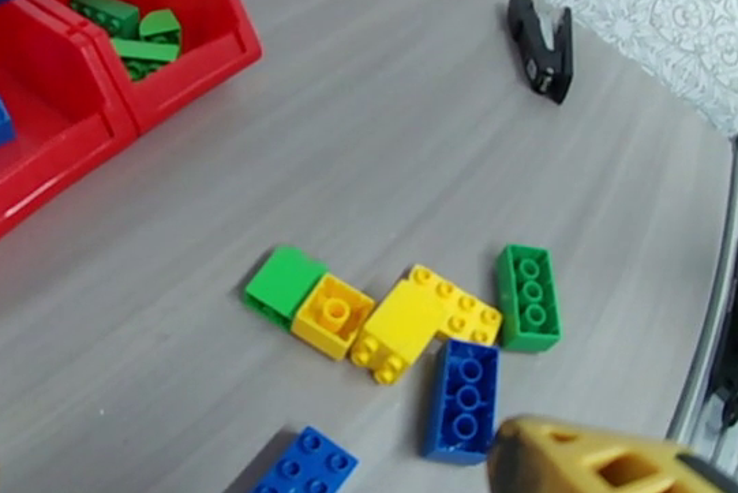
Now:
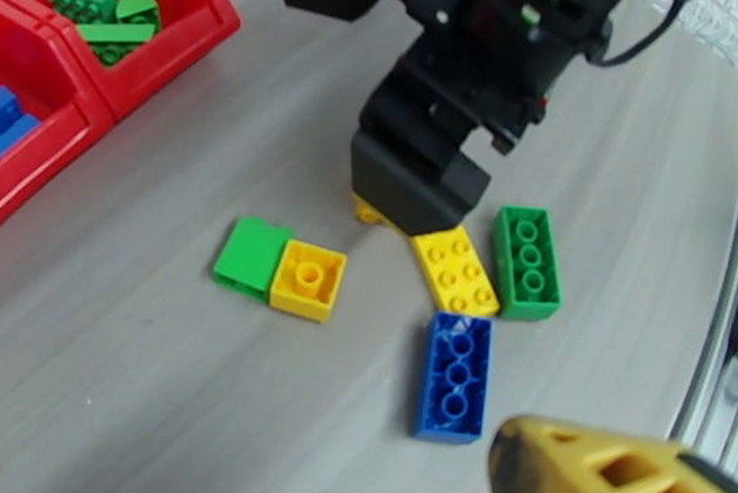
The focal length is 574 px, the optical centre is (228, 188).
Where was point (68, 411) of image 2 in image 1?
[80, 421]
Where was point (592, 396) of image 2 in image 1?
[586, 424]
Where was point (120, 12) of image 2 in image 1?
[143, 31]
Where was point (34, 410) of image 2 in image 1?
[44, 418]
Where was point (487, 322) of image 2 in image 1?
[494, 350]
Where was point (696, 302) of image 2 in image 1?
[678, 342]
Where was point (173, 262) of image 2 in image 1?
[191, 279]
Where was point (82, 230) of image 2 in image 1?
[98, 240]
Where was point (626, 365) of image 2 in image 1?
[616, 396]
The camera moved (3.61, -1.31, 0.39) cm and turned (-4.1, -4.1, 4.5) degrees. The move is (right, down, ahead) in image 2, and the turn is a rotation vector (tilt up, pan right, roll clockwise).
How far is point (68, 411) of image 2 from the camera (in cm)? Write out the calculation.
Same point in image 1: (80, 421)
Lens distortion: too large to triangulate
Estimated depth ≈ 27.2 cm
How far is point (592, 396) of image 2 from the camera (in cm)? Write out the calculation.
Same point in image 1: (586, 424)
Lens distortion: too large to triangulate
Estimated depth ≈ 25.4 cm
